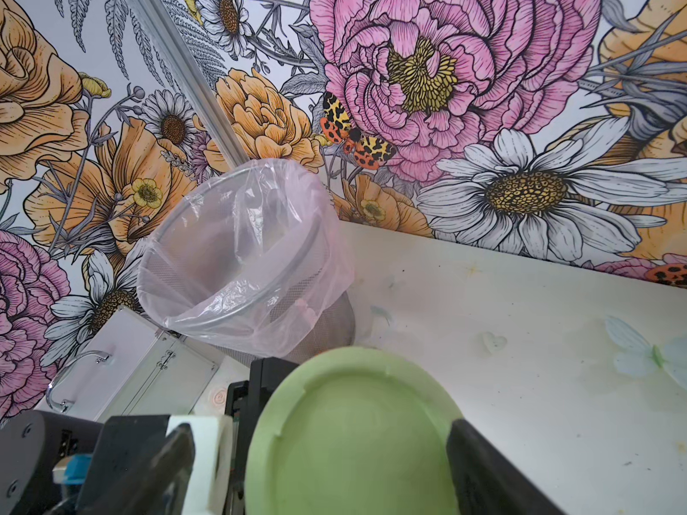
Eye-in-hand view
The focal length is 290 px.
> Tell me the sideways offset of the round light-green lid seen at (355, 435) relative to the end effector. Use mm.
Right by 12 millimeters
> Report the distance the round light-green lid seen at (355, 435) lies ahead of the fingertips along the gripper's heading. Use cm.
0.5 centimeters
